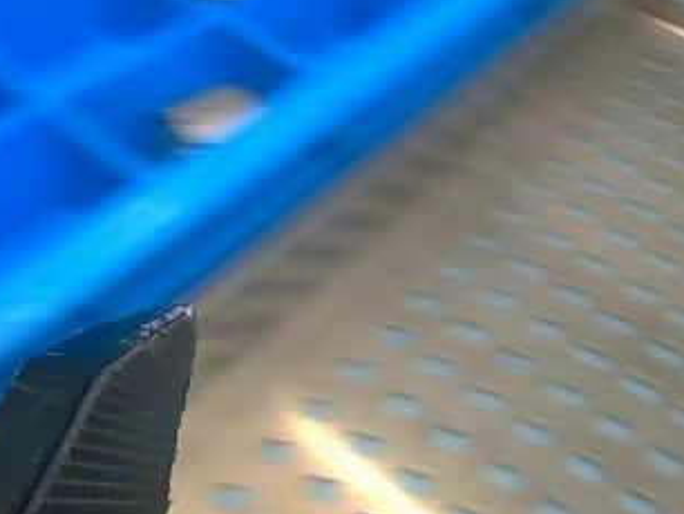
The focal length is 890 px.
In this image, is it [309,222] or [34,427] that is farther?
[309,222]

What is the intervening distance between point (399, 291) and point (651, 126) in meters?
0.119

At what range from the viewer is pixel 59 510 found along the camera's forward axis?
68 mm

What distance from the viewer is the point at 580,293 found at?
0.840 ft

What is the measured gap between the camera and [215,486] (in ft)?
0.687

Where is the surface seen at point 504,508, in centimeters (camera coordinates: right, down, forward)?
(3.9, 6.0, 21.2)

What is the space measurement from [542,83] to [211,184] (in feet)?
0.499

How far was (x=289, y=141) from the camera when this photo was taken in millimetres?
214

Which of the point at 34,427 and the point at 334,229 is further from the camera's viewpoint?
the point at 334,229

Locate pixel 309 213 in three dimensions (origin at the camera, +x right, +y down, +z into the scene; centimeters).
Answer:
(-0.9, -1.3, 26.1)

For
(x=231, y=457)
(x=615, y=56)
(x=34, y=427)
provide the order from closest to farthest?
1. (x=34, y=427)
2. (x=231, y=457)
3. (x=615, y=56)

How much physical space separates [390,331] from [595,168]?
0.098 metres

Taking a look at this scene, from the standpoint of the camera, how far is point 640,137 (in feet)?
0.979

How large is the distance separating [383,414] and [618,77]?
0.542 feet

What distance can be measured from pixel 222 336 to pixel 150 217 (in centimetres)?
4.9

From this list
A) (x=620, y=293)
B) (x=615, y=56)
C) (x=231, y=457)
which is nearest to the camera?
(x=231, y=457)

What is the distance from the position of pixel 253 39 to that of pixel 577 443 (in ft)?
0.479

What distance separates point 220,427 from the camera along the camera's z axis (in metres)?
0.218

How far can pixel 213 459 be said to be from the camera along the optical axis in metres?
0.214

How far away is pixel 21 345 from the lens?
177mm

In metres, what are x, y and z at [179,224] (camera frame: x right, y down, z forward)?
(-0.036, -0.007, 0.197)

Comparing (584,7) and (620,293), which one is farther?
(584,7)

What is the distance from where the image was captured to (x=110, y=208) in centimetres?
19.5
